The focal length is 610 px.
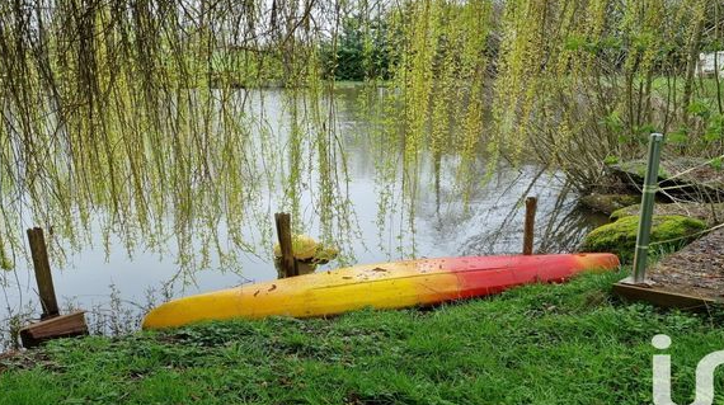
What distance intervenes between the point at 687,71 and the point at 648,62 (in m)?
1.76

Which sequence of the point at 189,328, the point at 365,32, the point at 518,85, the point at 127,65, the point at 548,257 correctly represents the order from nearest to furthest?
the point at 127,65
the point at 365,32
the point at 518,85
the point at 189,328
the point at 548,257

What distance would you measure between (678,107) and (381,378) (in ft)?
18.4

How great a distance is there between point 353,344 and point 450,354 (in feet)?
1.82

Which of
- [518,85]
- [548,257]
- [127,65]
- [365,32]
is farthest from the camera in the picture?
[548,257]

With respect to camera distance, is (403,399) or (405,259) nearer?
(403,399)

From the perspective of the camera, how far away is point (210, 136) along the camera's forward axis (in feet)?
6.25

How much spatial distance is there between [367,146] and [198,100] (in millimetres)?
2752

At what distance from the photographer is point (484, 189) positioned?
805 cm

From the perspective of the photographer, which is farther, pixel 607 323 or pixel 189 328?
pixel 189 328

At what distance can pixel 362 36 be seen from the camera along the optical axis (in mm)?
2135

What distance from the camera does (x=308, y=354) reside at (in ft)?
9.50

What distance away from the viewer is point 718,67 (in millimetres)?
6193

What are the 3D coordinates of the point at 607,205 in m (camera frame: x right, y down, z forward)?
(2.89, 0.03, 7.30)

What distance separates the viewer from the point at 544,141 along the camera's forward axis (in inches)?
294

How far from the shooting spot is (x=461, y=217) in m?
7.14

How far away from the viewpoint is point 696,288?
118 inches

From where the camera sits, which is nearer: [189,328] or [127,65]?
[127,65]

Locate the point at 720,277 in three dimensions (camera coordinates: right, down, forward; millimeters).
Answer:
(1819, 380, 3173)

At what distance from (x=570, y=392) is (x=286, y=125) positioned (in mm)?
1822

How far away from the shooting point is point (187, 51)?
5.54 feet

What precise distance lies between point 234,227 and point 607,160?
247cm

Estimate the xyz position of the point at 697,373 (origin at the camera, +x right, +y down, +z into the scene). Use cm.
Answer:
(115, 59, 215)
